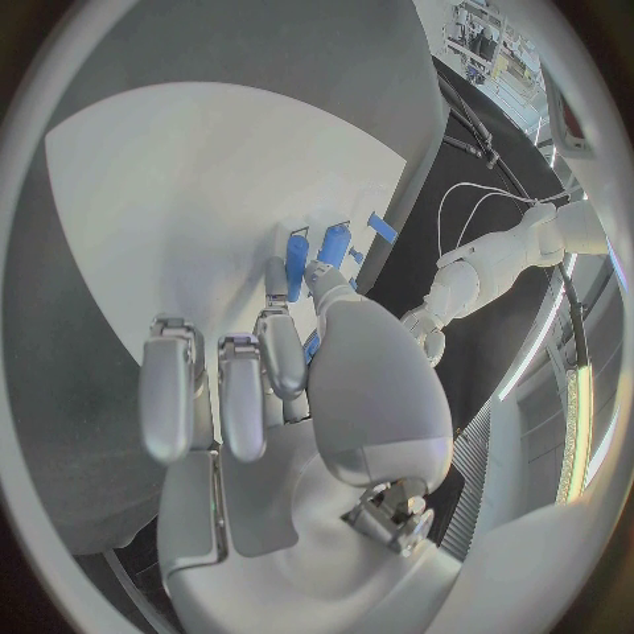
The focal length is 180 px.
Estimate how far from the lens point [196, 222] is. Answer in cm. 7.0 cm
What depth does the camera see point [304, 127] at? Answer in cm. 8.3 cm
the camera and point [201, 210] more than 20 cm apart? No
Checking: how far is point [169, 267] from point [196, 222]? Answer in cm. 2.2 cm
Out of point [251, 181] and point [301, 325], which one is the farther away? Point [301, 325]
